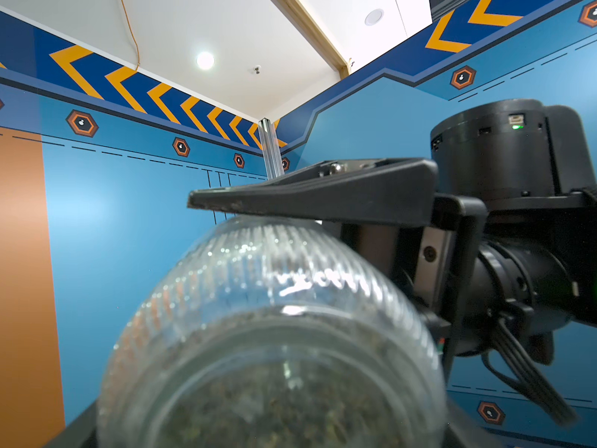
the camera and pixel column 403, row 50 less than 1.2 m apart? Yes
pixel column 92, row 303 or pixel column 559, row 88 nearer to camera Pixel column 92, row 303
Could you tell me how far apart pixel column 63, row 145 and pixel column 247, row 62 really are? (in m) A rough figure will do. 1.95 m
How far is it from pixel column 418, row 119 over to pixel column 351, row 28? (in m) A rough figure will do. 1.84 m
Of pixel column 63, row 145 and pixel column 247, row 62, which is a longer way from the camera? Pixel column 247, row 62
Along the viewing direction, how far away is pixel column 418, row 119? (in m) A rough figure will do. 0.63 m
